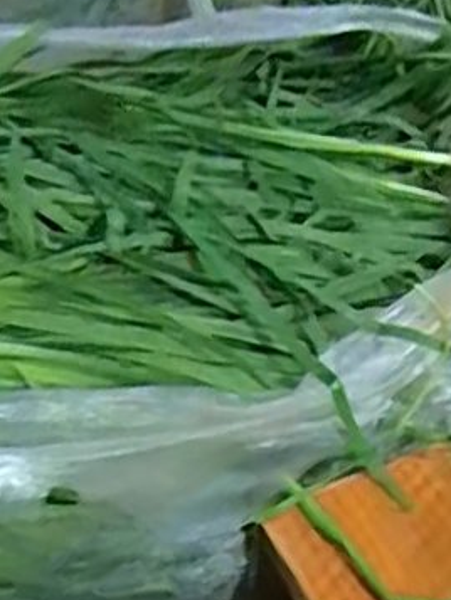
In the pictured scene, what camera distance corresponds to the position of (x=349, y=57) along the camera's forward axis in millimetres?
696

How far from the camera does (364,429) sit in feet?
1.708

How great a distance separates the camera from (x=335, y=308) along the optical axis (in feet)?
1.854

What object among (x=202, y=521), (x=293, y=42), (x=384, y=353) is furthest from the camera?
(x=293, y=42)

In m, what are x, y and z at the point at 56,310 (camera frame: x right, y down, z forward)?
(-0.088, 0.005, 0.499)

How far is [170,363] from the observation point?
0.512 meters

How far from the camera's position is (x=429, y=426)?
1.751 feet

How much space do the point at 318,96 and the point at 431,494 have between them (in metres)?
0.310

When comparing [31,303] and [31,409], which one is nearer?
[31,409]

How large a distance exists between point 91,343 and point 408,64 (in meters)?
0.345

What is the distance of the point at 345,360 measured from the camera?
534 mm

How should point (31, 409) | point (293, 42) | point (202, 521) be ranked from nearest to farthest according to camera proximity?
point (31, 409)
point (202, 521)
point (293, 42)

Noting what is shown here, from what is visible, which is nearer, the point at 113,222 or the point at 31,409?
the point at 31,409

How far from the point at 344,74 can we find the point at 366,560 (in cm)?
35.7

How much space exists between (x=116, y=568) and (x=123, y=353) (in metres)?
0.107

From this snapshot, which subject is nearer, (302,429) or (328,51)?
(302,429)

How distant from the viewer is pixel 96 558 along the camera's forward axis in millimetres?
468

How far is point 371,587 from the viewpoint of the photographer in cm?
48.1

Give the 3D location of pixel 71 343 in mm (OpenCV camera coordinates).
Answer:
(-79, 23, 496)

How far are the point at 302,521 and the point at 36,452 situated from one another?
0.502 ft

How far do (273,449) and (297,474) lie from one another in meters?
0.025

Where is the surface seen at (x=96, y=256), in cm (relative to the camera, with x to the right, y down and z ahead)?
(-6.9, -2.3, 51.3)

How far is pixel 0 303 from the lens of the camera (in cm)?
48.8
